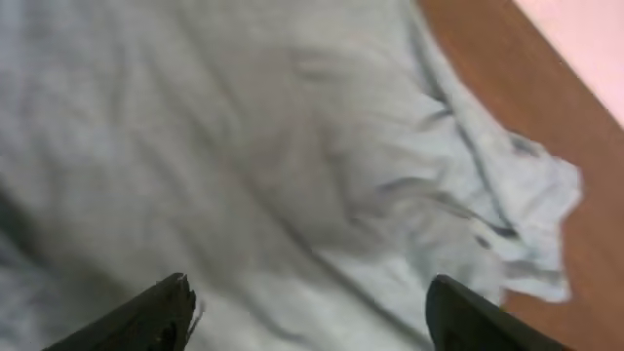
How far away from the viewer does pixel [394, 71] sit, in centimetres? 19.5 centimetres
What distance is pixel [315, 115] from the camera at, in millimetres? 168 millimetres
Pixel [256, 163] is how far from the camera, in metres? 0.150 metres
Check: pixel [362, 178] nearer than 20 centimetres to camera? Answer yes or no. yes
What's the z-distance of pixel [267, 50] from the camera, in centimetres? 16.9 centimetres
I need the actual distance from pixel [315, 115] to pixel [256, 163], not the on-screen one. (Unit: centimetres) 4.2 centimetres
